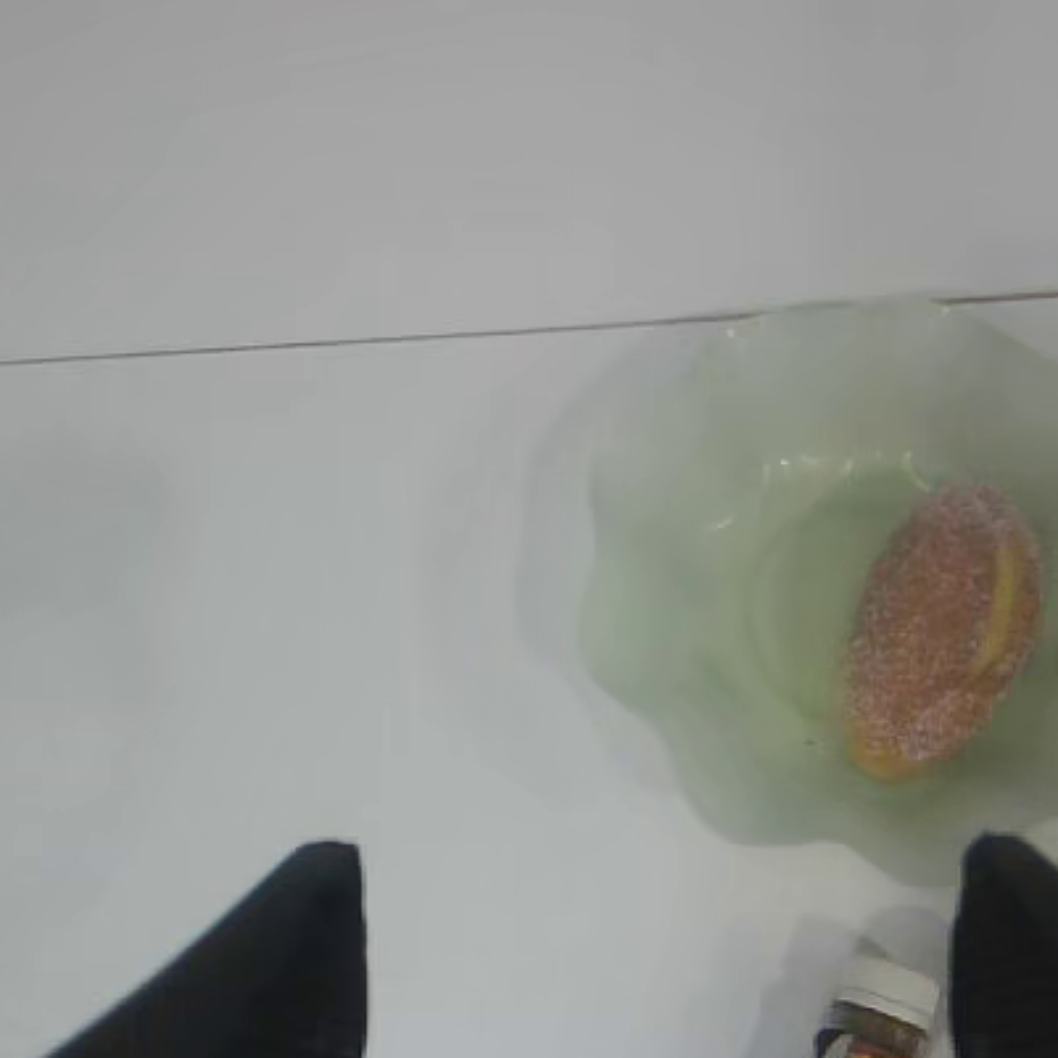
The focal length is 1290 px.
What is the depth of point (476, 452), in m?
0.54
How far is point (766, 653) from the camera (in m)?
0.51
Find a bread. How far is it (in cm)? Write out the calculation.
Position in the image: (953, 600)
Opposite edges: (895, 778), (992, 488)
Span in pixels = sqrt((992 - 895)^2 + (778 - 488)^2) = 306 px
Real span ≈ 11.2 cm
Distance = focal length * real span / span in pixels = 1290 * 11.2 / 306 = 47.2 cm
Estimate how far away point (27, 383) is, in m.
0.55
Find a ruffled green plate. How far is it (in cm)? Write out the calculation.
Position in the image: (753, 486)
Opposite edges: (827, 838), (951, 309)
Span in pixels = sqrt((951 - 827)^2 + (838 - 309)^2) = 543 px
Real span ≈ 20.4 cm
Distance = focal length * real span / span in pixels = 1290 * 20.4 / 543 = 48.5 cm
